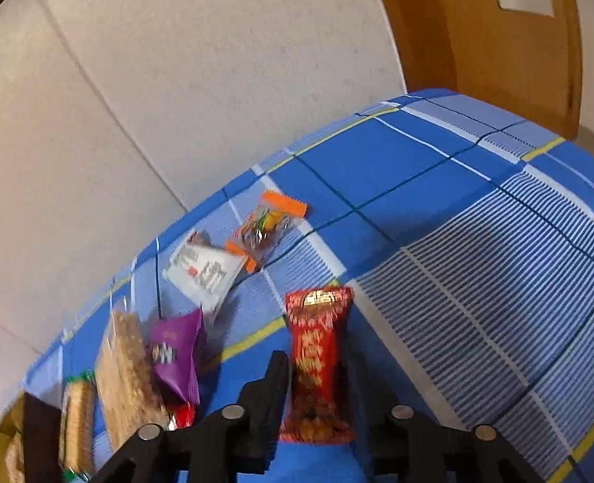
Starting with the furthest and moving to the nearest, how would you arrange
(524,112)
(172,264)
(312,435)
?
(524,112) → (172,264) → (312,435)

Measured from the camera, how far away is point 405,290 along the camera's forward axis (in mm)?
138

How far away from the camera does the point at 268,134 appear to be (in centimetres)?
33.3

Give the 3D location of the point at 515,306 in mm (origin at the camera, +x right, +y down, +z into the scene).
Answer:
(108, 28, 105)

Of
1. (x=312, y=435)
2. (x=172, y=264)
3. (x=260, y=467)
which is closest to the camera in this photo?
(x=260, y=467)

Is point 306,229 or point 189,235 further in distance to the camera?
point 189,235

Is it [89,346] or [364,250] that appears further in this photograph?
[89,346]

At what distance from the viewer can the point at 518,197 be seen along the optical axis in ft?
0.480

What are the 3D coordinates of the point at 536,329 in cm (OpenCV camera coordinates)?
(11.4, 3.7, 9.3)

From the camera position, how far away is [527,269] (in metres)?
0.114

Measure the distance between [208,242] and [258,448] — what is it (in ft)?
0.660

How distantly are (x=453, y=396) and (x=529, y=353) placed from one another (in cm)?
4.3

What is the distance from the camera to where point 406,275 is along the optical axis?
144mm

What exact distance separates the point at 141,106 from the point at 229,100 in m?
0.101

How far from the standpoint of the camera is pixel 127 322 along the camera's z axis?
160mm

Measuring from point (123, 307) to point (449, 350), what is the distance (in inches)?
11.04

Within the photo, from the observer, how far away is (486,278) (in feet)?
0.402

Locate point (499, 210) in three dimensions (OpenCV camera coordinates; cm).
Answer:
(12.9, -2.5, 14.7)

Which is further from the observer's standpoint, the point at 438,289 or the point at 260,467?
the point at 438,289

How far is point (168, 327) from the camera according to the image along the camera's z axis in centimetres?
15.0

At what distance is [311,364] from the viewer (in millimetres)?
105

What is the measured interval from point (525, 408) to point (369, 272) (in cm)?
11.1

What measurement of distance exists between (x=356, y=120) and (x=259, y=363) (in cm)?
25.9
